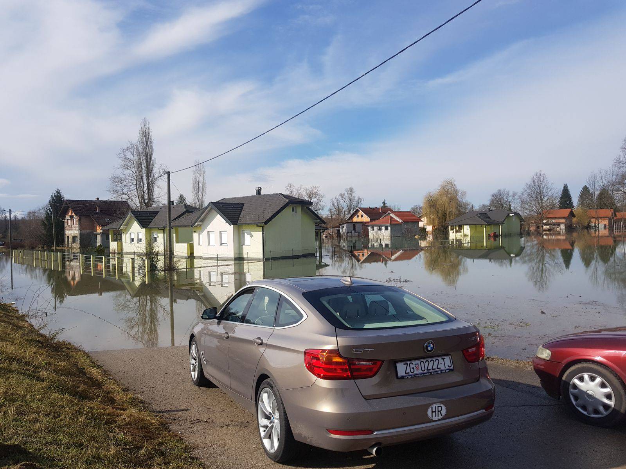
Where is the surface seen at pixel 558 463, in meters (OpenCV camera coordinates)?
(1.95, 1.82, 3.50)

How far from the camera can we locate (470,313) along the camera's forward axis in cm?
1155

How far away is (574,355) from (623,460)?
3.63ft

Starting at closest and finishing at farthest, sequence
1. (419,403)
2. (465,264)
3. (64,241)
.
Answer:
(419,403) → (465,264) → (64,241)

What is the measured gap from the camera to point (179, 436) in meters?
4.09

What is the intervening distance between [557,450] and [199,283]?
58.5 ft

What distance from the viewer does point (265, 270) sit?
25.9m

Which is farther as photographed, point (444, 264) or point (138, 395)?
point (444, 264)

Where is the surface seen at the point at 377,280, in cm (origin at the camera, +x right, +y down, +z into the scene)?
(68, 49, 464)

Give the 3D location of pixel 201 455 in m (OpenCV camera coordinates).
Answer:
(-0.94, 1.87, 3.71)

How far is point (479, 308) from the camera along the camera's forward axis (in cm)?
1218

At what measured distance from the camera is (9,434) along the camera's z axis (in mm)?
3381

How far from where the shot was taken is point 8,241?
2904 inches

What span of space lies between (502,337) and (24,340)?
28.1 feet

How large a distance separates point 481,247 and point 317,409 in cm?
4736

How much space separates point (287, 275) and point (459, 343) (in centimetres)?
1918

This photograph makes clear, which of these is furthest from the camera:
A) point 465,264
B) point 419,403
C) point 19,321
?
point 465,264

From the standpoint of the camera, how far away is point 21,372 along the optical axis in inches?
198

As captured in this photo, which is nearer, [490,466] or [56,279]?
[490,466]

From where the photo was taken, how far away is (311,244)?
39.8 m

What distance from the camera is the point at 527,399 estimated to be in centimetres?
502

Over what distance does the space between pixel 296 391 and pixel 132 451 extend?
4.70ft
